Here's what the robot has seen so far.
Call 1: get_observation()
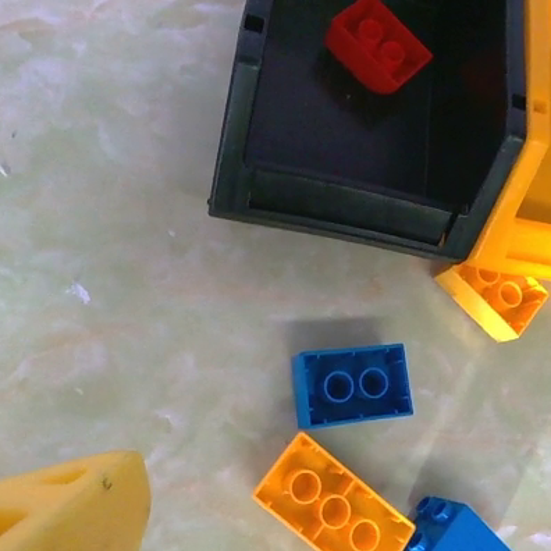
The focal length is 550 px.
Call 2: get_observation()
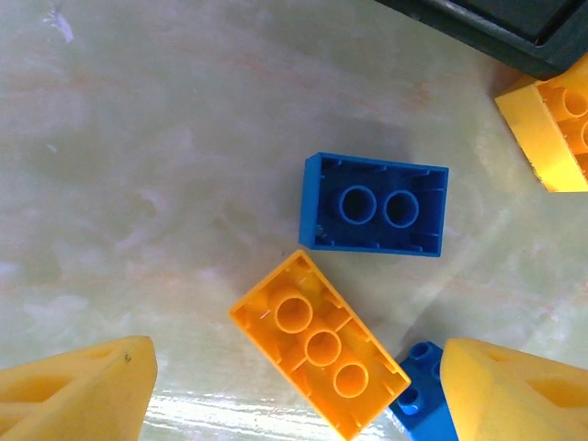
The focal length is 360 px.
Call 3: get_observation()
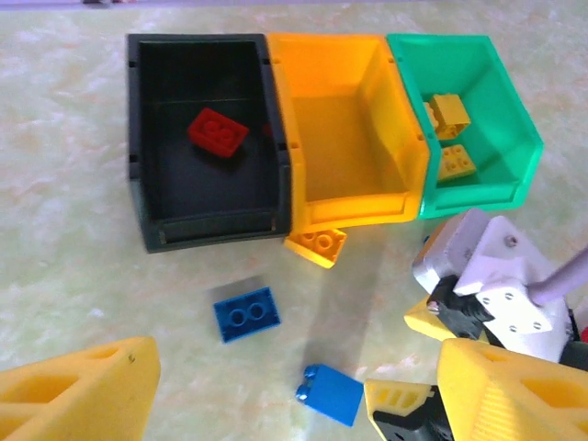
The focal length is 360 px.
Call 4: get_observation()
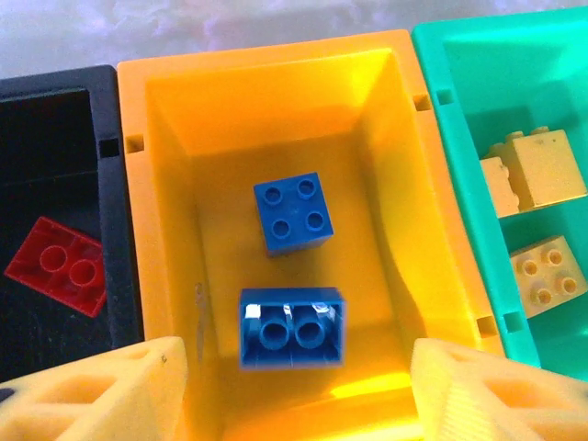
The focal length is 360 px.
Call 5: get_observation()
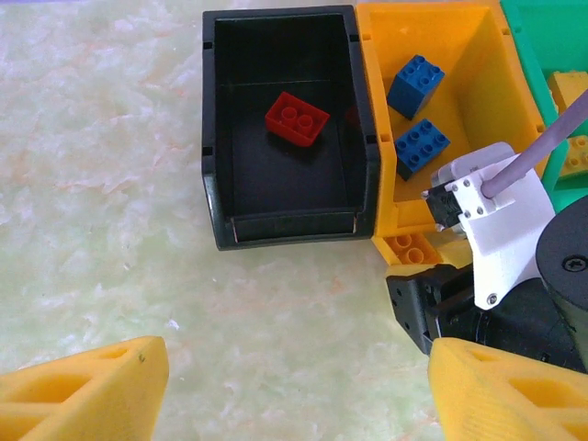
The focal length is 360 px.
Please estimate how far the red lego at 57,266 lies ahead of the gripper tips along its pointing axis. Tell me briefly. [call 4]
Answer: Approx. 7 centimetres.
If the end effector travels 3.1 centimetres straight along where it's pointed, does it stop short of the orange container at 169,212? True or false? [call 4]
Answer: true
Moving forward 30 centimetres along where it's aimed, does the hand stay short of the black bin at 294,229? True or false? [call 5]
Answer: false
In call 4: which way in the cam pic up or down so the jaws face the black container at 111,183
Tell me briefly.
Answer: Should be up.
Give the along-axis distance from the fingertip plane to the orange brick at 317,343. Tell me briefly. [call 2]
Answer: Something like 2 centimetres.
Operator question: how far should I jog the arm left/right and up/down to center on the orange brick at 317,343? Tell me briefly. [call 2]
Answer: That's 1 centimetre right and 3 centimetres down.
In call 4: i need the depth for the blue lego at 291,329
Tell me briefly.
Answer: 16 centimetres or so.
